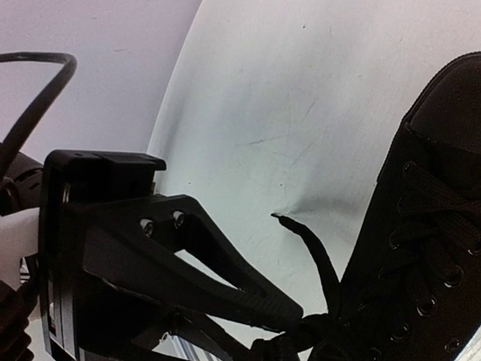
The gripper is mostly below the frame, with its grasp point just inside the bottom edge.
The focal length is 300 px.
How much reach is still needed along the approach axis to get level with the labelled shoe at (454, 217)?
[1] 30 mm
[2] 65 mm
1
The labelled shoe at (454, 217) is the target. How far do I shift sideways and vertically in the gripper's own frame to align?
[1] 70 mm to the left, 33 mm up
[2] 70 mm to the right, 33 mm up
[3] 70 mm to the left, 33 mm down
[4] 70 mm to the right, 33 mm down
2
